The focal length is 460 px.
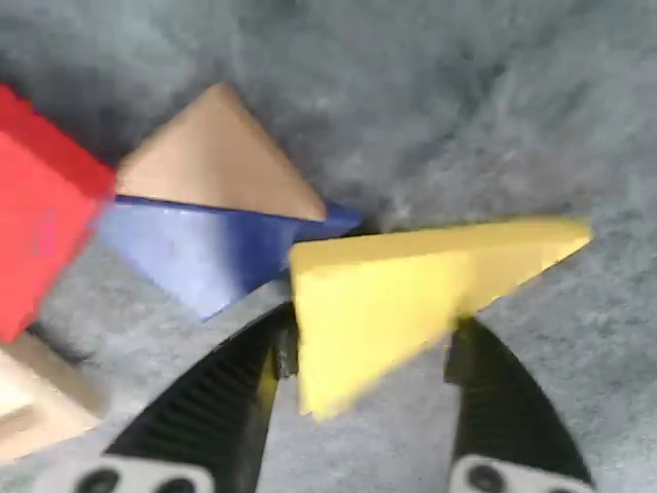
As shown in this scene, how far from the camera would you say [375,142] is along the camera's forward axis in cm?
9.1

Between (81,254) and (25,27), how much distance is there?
0.047 meters

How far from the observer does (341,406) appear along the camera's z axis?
146 millimetres

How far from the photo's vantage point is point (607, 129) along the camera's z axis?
0.300ft

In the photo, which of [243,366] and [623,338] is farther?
[623,338]

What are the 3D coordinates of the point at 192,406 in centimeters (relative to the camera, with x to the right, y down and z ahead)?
(-2.8, 3.0, 8.8)

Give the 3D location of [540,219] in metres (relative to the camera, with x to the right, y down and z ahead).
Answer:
(0.045, -0.006, 0.105)

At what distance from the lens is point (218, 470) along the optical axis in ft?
0.251

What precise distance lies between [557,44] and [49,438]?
16.9 centimetres

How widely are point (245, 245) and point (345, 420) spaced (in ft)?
0.260

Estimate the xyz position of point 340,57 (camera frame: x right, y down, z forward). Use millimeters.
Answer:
(0, -33, 81)

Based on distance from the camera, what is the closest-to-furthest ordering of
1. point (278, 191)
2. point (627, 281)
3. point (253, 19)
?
1. point (253, 19)
2. point (278, 191)
3. point (627, 281)

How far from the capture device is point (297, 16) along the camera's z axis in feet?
0.252

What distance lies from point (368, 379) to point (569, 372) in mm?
63

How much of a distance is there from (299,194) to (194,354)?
0.059m

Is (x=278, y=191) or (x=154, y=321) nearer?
(x=278, y=191)

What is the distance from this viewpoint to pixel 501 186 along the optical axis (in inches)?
3.88

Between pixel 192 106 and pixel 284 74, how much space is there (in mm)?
18

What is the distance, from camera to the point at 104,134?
87mm

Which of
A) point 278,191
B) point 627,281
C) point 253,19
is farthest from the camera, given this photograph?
point 627,281

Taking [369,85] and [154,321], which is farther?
[154,321]

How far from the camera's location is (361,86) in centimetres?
8.4

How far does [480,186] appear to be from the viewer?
0.098 metres
